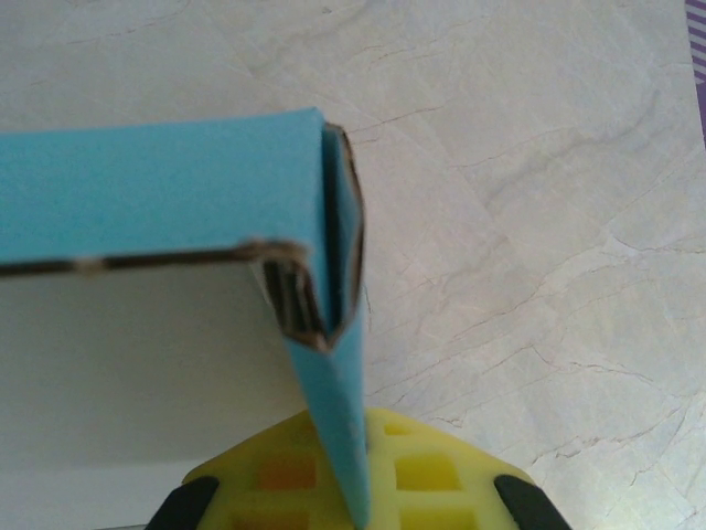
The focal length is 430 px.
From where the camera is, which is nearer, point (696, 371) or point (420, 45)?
point (420, 45)

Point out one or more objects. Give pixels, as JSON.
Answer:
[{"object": "paper box", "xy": [154, 188]}]

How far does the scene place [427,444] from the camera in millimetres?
73

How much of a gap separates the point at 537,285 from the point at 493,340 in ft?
0.147

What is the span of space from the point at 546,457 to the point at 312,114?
9.25 inches

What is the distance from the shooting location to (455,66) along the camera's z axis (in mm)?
233

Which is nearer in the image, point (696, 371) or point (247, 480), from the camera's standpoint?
point (247, 480)

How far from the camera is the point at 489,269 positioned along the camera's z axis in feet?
0.790

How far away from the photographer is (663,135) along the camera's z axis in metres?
0.300

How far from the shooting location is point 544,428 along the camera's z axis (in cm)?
25.6

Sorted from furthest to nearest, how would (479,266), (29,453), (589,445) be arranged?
(589,445)
(479,266)
(29,453)

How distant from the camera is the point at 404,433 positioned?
0.256 ft

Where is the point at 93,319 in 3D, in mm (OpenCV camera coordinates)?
(-93, 19, 158)

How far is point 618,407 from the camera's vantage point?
280 mm

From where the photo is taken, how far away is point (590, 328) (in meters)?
0.271

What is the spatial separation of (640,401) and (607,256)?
102 mm

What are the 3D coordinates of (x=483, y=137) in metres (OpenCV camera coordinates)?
(0.075, -0.072, 0.240)

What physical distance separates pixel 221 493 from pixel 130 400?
0.129 meters
